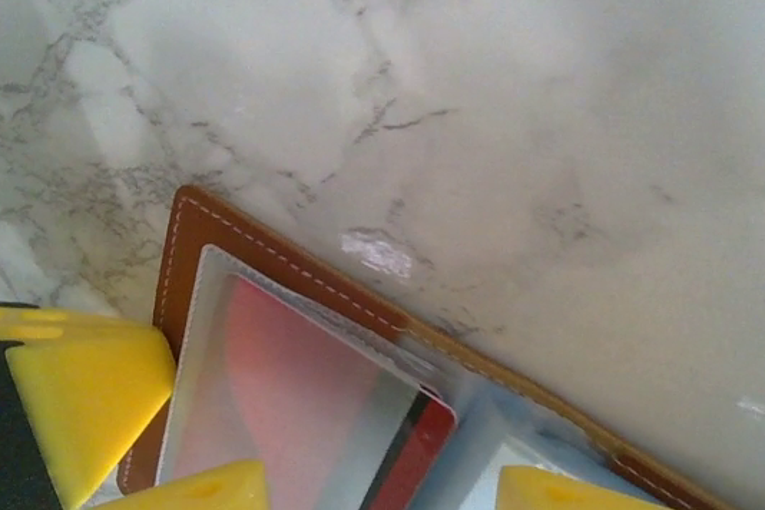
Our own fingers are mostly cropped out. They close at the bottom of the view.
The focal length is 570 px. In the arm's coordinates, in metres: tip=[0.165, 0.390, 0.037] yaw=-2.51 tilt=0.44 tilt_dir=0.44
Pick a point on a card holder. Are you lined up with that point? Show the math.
Card holder: at (205, 219)
Going straight down, the gripper lands at: (426, 427)
Offset right in the image ≈ -0.052 m
Offset up in the image ≈ 0.036 m
Image right, in the arm's axes = (cos(yaw), sin(yaw)) = (cos(-2.51), sin(-2.51)) = (-0.807, -0.590)
Image up, in the arm's axes = (-sin(yaw), cos(yaw)) = (0.590, -0.807)
Move = offset right × image right + offset up × image up = -0.052 × (-0.807, -0.590) + 0.036 × (0.590, -0.807) = (0.063, 0.002) m
Target = tip + move = (0.165, 0.390) + (0.063, 0.002) = (0.228, 0.392) m
Distance to move = √(0.063² + 0.002²) = 0.063 m
Lined up (within 0.02 m)? 0.063 ≥ 0.02, so no
